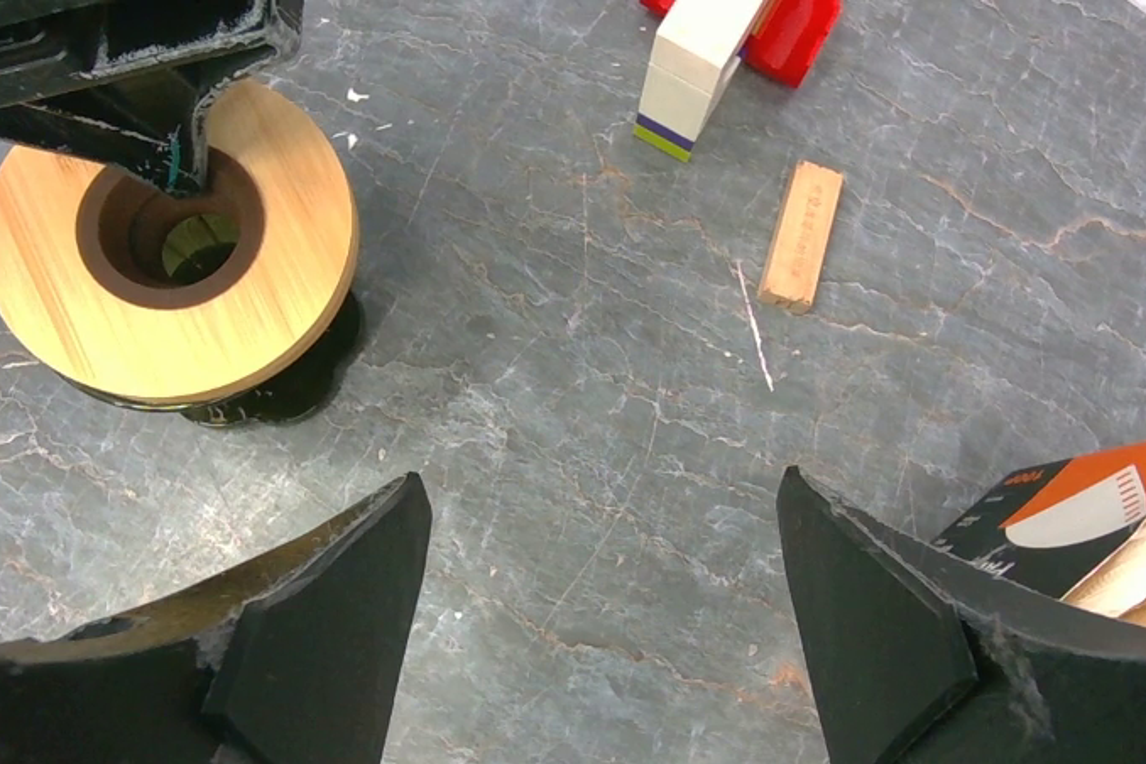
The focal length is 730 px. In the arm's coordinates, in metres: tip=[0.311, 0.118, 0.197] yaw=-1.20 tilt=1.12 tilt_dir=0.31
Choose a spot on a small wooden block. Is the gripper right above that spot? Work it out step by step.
Small wooden block: at (810, 203)
Spot straight below the gripper: (560, 537)
Offset right in the image ~ 0.121 m
Offset up in the image ~ 0.163 m
Image right, in the arm's axes = (cos(yaw), sin(yaw)) = (cos(-1.20), sin(-1.20)) = (0.362, -0.932)
Image up, in the arm's axes = (-sin(yaw), cos(yaw)) = (0.932, 0.362)
Move = offset right * image right + offset up * image up = 0.121 * (0.362, -0.932) + 0.163 * (0.932, 0.362) = (0.196, -0.054) m
Target = tip + move = (0.311, 0.118) + (0.196, -0.054) = (0.507, 0.064) m
Distance to move = sqrt(0.196**2 + (-0.054)**2) = 0.203 m
Lined up (within 0.02 m)? 0.203 >= 0.02, so no
